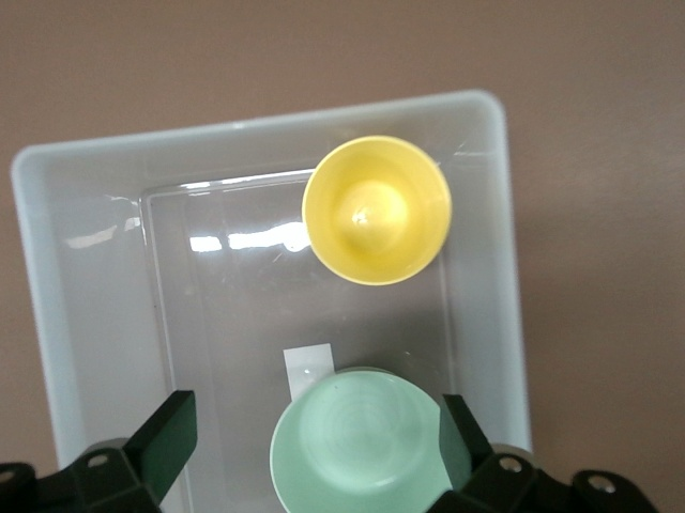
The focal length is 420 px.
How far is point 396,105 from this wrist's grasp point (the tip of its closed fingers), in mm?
144

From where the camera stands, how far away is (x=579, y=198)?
29.5cm

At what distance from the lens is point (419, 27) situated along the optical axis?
29.4cm

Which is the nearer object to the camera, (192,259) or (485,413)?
(485,413)

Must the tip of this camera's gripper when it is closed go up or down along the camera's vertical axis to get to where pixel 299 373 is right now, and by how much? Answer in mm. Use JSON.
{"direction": "down", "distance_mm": 22}

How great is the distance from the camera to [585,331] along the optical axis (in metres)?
0.300

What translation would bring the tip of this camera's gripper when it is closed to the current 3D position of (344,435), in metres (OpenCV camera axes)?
(0.009, 0.068, 0.144)

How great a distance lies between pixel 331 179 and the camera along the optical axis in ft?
0.800

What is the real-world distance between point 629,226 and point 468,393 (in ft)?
0.549

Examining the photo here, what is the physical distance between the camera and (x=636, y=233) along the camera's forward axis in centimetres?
29.5

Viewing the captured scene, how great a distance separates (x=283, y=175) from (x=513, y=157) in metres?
0.166

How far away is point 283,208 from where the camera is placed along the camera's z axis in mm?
303

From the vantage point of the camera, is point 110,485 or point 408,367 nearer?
point 110,485

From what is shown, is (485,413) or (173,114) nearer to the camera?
(485,413)

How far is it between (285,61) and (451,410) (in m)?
0.265

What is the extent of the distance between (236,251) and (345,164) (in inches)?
4.57

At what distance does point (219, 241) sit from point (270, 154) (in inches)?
3.21

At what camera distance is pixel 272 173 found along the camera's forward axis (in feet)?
0.983

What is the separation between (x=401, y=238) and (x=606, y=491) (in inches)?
8.30

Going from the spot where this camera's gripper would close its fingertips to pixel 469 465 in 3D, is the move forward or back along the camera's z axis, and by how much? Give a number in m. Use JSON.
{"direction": "back", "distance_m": 0.049}

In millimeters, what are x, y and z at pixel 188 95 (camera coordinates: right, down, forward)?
(-115, -121, 302)

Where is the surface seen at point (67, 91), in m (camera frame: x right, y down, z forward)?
(-0.206, -0.126, 0.305)

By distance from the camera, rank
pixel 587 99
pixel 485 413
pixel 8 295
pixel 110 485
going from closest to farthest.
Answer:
pixel 110 485, pixel 485 413, pixel 587 99, pixel 8 295

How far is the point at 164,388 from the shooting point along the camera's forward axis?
0.313 meters

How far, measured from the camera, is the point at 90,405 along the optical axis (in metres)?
0.236

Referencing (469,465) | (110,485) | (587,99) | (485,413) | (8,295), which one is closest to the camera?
(110,485)

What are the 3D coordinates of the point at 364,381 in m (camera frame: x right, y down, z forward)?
(0.014, 0.089, 0.307)
